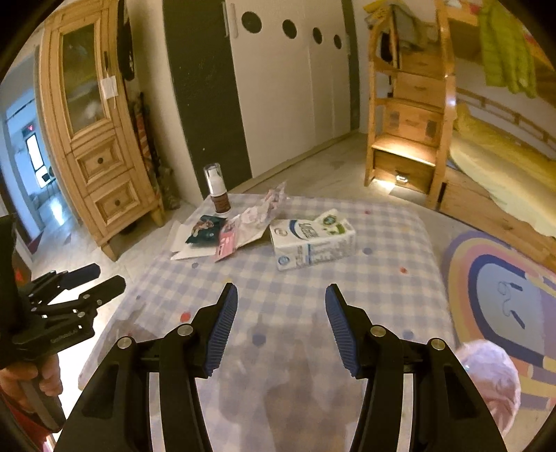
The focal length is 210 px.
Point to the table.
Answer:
(382, 295)

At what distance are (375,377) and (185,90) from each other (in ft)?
3.737

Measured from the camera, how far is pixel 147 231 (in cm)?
114.9

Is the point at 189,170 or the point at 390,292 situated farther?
the point at 189,170

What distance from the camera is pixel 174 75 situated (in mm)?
685

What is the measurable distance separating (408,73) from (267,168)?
141.5cm

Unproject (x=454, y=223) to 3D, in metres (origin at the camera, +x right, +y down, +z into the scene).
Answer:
(0.975, -0.073, 0.916)

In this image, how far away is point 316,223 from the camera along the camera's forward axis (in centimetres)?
30.6

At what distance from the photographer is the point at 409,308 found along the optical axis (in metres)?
0.209

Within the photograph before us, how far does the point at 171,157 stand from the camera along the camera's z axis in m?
1.103

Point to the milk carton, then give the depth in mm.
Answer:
(312,239), 261 mm

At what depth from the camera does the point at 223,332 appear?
86mm

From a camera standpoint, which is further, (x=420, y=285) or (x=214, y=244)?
(x=214, y=244)

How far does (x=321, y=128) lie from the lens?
174.6 centimetres

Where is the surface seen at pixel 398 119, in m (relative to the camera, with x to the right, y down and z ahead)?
(0.806, -0.807, 1.153)

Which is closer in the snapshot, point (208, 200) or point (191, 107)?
point (208, 200)

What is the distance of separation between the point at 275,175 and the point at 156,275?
4.392ft

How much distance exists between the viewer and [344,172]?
1465 mm

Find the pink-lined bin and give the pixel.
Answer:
(488, 375)

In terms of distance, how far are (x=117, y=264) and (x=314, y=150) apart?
1746mm
